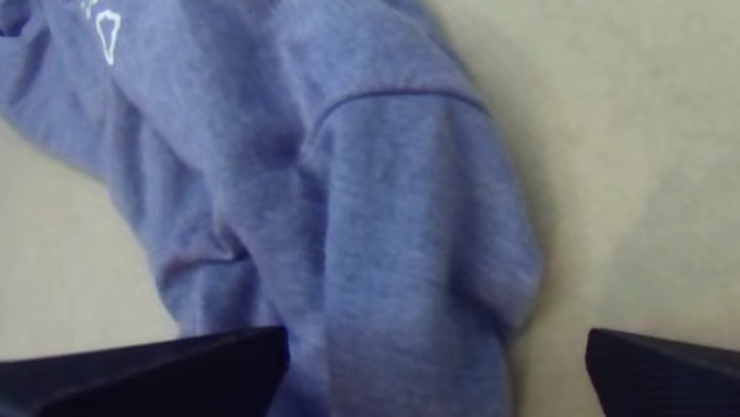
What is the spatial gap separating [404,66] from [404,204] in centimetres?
3.4

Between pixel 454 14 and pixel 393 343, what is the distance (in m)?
0.105

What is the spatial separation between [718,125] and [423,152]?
83 mm

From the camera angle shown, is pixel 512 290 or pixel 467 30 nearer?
pixel 512 290

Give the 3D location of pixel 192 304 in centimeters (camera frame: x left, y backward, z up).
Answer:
(4.9, -13.1, -2.6)

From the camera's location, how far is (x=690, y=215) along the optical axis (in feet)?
0.372

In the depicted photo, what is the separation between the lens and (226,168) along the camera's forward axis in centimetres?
12.7

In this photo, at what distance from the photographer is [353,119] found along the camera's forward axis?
0.385 feet

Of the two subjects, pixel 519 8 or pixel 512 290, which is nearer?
pixel 512 290

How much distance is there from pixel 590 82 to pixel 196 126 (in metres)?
0.110

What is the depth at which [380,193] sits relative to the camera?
0.374 feet

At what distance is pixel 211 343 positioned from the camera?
0.081 m

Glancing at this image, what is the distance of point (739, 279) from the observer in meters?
0.105

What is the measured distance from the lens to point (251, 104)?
0.431 ft

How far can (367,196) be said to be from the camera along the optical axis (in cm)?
11.4

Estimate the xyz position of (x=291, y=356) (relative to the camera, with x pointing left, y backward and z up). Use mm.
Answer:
(19, -115, -34)

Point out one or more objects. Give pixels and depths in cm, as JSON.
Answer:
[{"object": "shirt", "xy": [411, 318], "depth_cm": 10.7}]

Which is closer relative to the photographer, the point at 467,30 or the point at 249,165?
the point at 249,165
